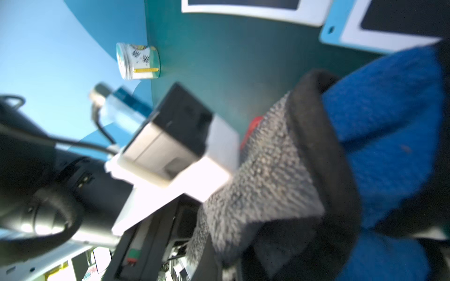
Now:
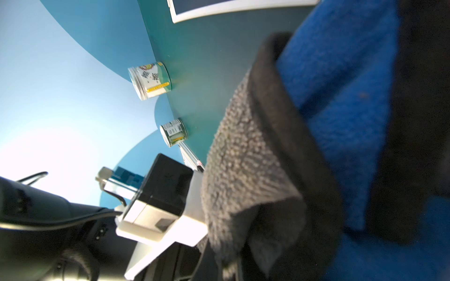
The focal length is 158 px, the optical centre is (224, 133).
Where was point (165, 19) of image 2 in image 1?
[173, 6]
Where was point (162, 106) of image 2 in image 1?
[143, 91]
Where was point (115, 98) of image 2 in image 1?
[90, 69]
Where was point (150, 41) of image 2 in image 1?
[145, 23]
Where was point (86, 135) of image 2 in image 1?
[42, 101]
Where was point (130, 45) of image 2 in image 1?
[123, 20]
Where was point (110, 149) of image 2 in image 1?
[68, 125]
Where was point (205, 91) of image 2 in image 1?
[201, 84]
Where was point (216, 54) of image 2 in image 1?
[223, 50]
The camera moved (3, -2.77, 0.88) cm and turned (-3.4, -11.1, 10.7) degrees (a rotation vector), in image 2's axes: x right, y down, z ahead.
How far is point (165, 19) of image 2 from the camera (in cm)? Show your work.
In image 1: (173, 6)
Lens distortion: small, but non-square pixels can throw off triangulation
Depth by eye ~ 30.5 cm
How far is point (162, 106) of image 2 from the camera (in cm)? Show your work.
In image 1: (143, 91)
Lens distortion: small
Corrected for the turn = (143, 91) rotated by (3.4, 11.1, -10.7) degrees = (171, 97)
Disparity in x = 171 - 162 = 9 px, too small to triangulate
Depth by eye ~ 58.9 cm
